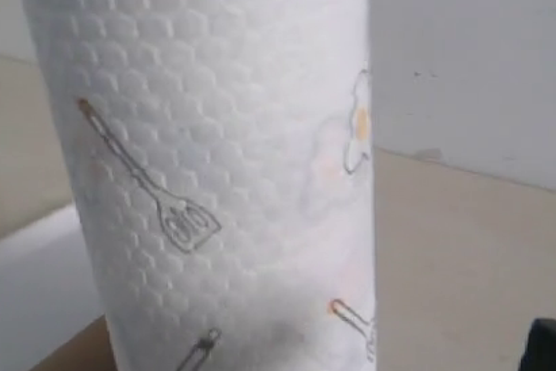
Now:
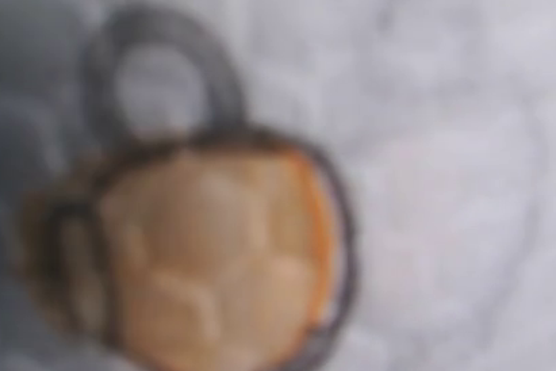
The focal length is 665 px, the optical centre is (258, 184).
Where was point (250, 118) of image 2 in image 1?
out of view
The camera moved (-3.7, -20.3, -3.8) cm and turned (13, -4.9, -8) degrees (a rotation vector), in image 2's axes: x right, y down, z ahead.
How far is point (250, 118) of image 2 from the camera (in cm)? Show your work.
Same point in image 1: out of view, so can't triangulate
Depth ~ 5.1 cm
